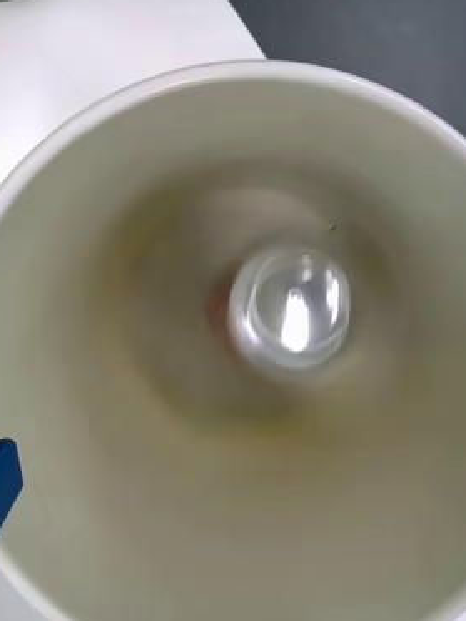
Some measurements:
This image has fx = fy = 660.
What's the z-distance of point x=273, y=294 from the camera in m?
=> I'd say 0.442 m.
What's the z-distance of point x=104, y=429 from the camera in m?
=> I'd say 0.332 m.
What's the z-distance of point x=388, y=194 from the camera in m?
=> I'd say 0.295 m.
What's the z-distance of point x=152, y=10 from the camera in m?
=> I'd say 0.434 m.
What's the z-distance of point x=323, y=456 from the camera in m?
=> I'd say 0.370 m.
What's the z-distance of point x=10, y=122 from the camera in m?
=> I'd say 0.440 m.
